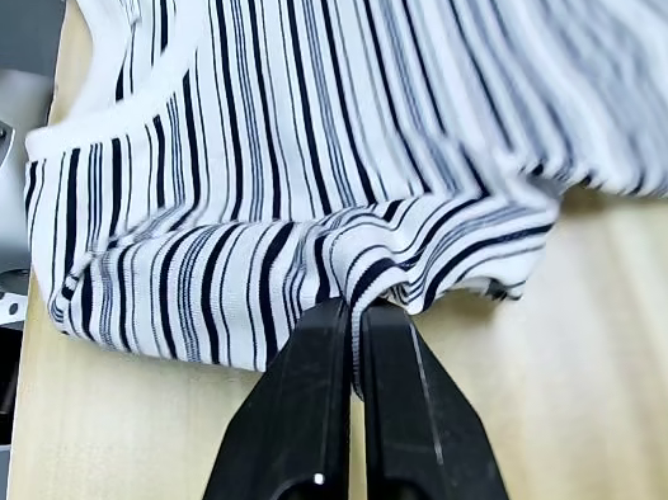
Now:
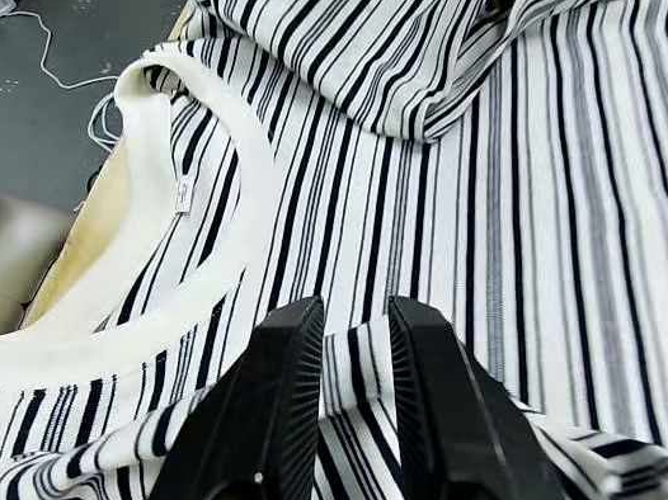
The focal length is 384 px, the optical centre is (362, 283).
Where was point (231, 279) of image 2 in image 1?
[189, 56]
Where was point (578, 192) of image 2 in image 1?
out of view
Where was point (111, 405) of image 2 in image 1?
[130, 155]
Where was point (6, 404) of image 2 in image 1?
[54, 163]
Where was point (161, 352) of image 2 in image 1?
[155, 115]
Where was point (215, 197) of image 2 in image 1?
[157, 10]
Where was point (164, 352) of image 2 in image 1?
[157, 115]
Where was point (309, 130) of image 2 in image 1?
out of view
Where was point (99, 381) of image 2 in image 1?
[117, 139]
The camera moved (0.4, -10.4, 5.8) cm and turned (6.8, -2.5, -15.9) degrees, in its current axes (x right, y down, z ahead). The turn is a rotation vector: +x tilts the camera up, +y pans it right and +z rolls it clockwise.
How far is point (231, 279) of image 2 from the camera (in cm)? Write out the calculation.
Same point in image 1: (189, 56)
Lens distortion: small
Without the rotation = (189, 56) rotated by (-6.8, 2.5, 15.9) degrees = (276, 83)
Disparity in y = 83 - 279 = -196 px
Pixels from centre = 83 - 283 = -200 px
Depth = (focal length * move down - pixels from centre * move ahead) / disparity = (384 * (-10.4) - (-200) * 5.8) / (-196) = (-3993.6 - (-1160)) / (-196) = -2833.6 / (-196) = 14.5 cm
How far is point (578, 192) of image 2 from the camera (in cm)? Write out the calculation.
Same point in image 1: out of view, so can't triangulate
Depth by eye ≈ 15.0 cm
